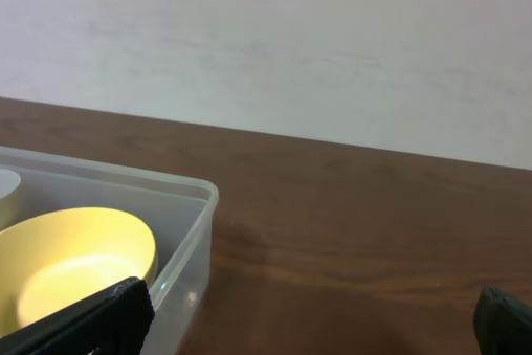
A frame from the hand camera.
Right now, the bowl seen at <0, 213> is 258 millimetres from the gripper tips.
From the fingertips, the distance to the container seen at <172, 201> comes to 214 millimetres.
